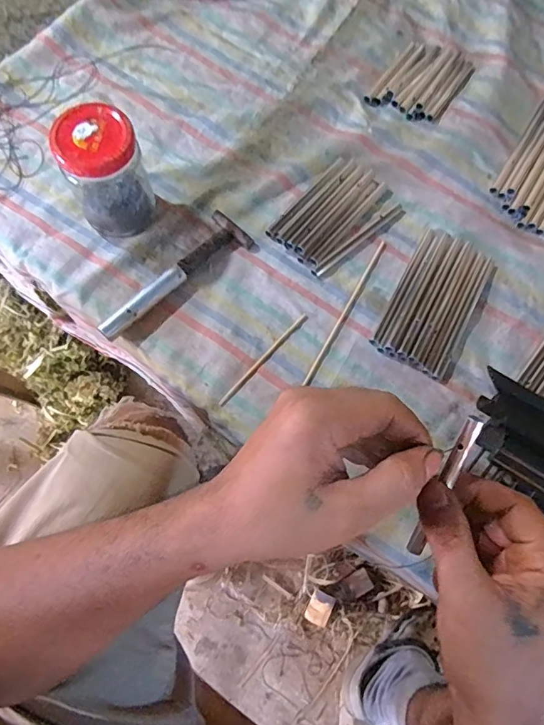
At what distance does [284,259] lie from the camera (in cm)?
45.5

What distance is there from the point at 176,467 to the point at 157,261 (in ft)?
0.666

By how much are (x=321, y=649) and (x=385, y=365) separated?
638 millimetres

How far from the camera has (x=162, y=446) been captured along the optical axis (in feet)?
1.191

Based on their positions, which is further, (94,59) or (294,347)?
(94,59)

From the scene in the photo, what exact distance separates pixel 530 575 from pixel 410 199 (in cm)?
35.8

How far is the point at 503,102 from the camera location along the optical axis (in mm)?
502

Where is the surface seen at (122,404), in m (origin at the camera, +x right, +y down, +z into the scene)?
(-0.117, 0.034, 0.368)

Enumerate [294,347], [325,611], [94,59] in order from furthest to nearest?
[325,611], [94,59], [294,347]

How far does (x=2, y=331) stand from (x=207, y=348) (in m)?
0.642

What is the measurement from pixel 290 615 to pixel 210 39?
0.857 metres

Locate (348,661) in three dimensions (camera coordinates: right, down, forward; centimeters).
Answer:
(13.4, 53.0, 79.2)

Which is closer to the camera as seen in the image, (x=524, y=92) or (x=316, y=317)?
(x=316, y=317)

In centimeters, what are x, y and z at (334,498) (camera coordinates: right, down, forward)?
(2.9, 6.4, 21.7)

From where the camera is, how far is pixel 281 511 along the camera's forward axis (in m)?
0.218

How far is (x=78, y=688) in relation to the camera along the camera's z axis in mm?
331

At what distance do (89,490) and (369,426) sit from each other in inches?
8.64

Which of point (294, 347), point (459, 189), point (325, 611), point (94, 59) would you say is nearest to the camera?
point (294, 347)

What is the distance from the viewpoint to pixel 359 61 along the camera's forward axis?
0.529 meters

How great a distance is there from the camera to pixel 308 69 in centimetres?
53.2

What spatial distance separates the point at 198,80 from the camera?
0.528 meters

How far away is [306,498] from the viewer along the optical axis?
0.218 meters

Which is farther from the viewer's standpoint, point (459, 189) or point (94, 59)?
point (94, 59)
